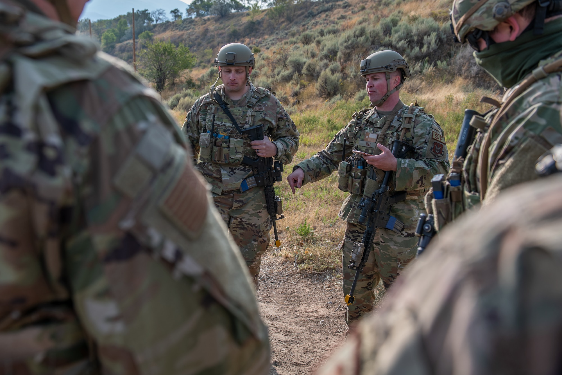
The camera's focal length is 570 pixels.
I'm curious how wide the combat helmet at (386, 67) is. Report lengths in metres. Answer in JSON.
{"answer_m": 0.26}
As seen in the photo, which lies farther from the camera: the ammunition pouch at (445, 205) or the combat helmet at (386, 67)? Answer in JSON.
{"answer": "combat helmet"}
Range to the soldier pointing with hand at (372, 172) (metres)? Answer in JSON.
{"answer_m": 2.64}
